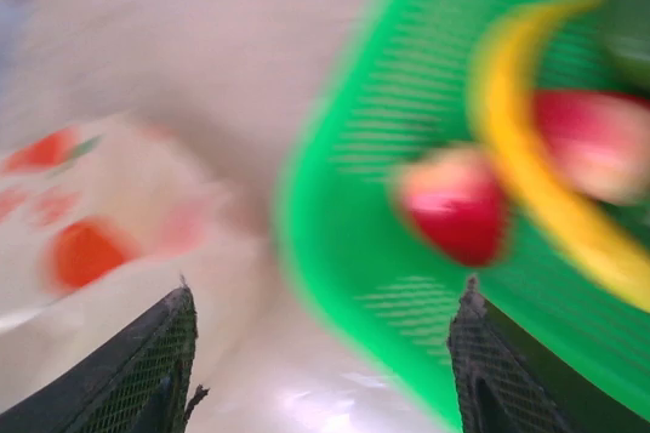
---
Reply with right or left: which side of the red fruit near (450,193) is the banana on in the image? right
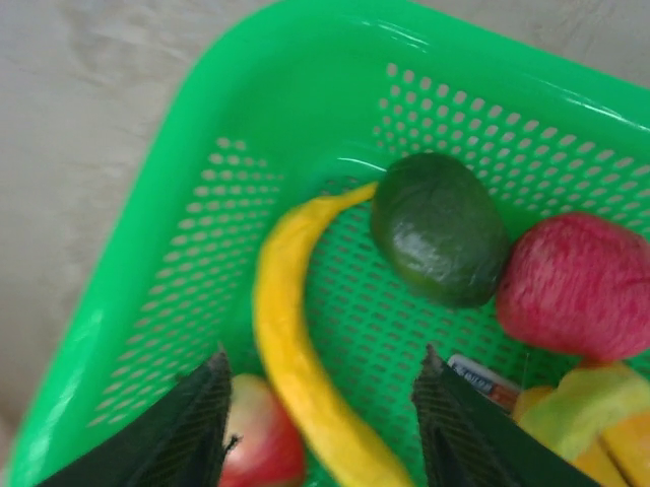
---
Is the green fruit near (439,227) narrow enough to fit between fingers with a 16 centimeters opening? Yes.
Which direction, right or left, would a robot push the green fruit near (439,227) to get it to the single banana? left
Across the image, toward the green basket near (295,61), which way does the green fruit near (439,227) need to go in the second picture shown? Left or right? left
